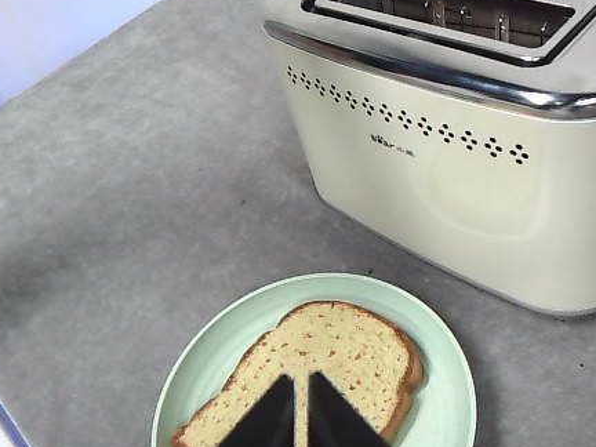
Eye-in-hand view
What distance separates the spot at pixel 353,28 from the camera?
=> 0.352 m
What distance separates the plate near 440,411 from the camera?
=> 0.370 m
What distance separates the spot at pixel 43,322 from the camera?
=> 0.517 m
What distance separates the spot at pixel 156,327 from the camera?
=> 0.482 m
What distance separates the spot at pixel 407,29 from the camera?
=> 0.336 m
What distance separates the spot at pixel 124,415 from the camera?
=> 0.436 m
